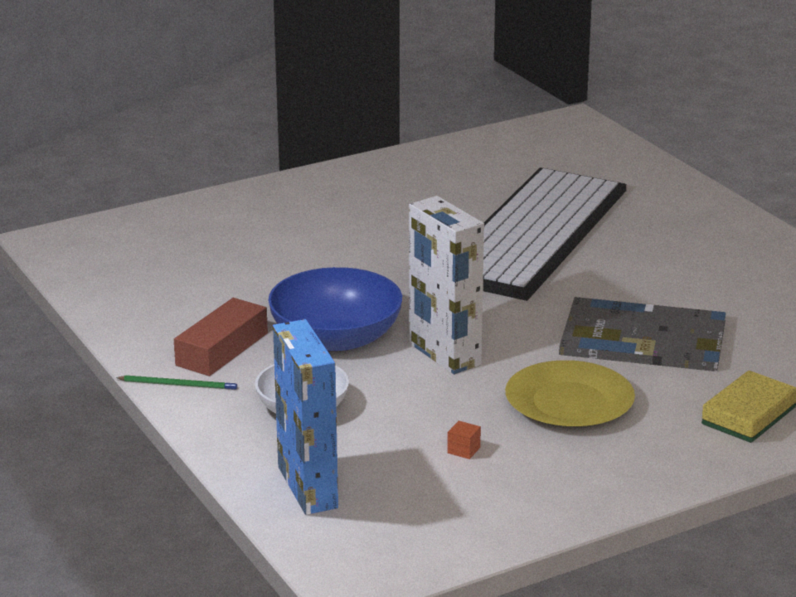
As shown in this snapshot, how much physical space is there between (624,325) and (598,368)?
11.4cm

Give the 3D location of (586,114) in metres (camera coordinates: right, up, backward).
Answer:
(0.286, 0.279, -2.937)

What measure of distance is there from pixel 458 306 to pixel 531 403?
0.454 ft

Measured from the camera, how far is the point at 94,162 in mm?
4935

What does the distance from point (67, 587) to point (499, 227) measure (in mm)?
1214

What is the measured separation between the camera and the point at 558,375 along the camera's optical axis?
222.6 cm

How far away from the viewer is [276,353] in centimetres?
199.5

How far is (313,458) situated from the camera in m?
1.964

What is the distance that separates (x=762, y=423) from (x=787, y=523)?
4.757ft

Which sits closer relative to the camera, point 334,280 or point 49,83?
point 334,280

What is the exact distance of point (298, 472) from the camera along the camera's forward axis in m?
1.987

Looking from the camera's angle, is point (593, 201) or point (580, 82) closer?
point (593, 201)

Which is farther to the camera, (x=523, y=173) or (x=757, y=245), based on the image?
(x=523, y=173)

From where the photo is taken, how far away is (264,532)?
196.5 cm

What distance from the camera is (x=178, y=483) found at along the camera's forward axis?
362.9cm

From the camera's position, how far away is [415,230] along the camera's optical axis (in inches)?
87.67

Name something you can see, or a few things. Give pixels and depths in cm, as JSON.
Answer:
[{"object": "box", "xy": [445, 283], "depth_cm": 220.5}]

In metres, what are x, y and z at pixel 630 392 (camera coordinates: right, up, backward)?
(0.261, -0.106, -2.180)
